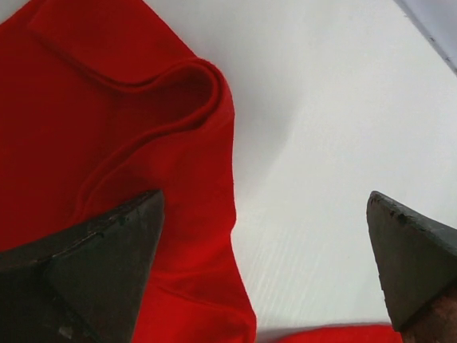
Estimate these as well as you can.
Does the direction the gripper faces take it within 4.2 centimetres of the red cloth at 80,111?
No.
Would the gripper still be short of the red cloth at 80,111 after advancing 2.8 centimetres in the direction it points?
No.
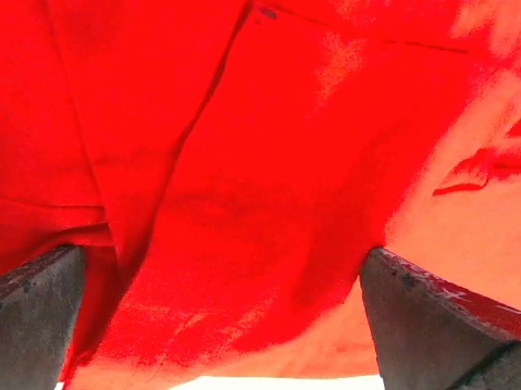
Would the gripper still be short of the red cloth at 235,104 after advancing 3.7 centimetres in the direction it points?
No.
